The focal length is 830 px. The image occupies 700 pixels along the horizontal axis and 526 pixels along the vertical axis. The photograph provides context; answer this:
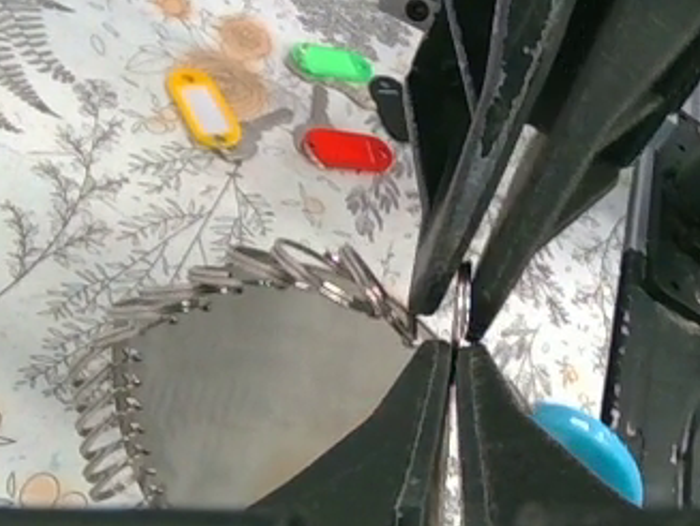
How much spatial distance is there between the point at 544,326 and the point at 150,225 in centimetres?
19.1

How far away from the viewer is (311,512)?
3.04 inches

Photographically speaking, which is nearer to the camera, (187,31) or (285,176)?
(285,176)

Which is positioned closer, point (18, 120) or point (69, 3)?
point (18, 120)

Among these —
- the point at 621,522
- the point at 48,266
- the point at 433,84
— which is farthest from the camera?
the point at 48,266

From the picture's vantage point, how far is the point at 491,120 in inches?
5.56

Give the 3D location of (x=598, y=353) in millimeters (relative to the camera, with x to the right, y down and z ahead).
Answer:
(126, 46, 412)

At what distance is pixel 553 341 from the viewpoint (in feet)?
1.324

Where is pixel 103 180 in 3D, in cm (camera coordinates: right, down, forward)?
(-9.7, -3.3, 34.8)

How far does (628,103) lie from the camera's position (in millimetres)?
142

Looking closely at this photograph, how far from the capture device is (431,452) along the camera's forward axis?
96 millimetres

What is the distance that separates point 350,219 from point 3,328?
0.157 m

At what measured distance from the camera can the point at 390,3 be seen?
20.3cm

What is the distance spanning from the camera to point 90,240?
330mm

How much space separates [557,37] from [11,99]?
0.272 m

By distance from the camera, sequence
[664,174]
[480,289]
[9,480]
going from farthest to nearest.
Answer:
[664,174] > [9,480] > [480,289]

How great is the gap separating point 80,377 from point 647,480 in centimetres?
25.0

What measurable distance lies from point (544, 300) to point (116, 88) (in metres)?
0.225

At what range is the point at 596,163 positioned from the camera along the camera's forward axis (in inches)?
7.40

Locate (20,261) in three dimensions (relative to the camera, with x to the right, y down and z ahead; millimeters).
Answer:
(-115, 0, 313)

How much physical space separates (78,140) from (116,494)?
152 mm

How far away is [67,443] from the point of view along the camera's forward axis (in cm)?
28.2

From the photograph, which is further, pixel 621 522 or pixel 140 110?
pixel 140 110
